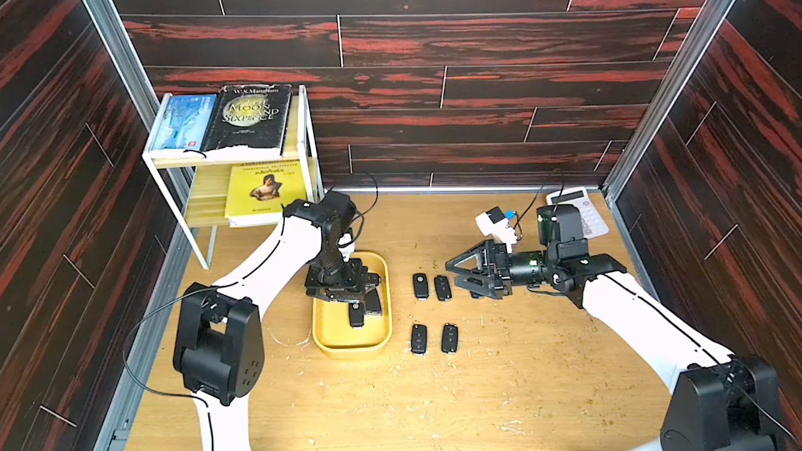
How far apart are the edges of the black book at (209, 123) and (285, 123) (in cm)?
15.1
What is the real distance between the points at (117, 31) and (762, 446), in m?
1.189
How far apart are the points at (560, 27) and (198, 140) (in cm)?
75.6
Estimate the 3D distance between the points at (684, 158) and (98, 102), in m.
1.235
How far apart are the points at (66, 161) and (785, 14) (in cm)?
124.4
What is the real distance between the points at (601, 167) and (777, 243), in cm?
52.8
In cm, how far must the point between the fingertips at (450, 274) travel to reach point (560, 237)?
19.6
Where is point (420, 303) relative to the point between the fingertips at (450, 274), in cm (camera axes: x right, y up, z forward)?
-3.1, -8.7, 23.7
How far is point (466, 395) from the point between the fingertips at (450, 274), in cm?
27.4
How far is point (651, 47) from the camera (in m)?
0.936
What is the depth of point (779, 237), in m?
0.732
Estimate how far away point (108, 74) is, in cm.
92.3
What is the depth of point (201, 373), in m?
0.526
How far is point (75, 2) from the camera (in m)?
0.810
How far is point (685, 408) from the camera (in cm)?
44.8
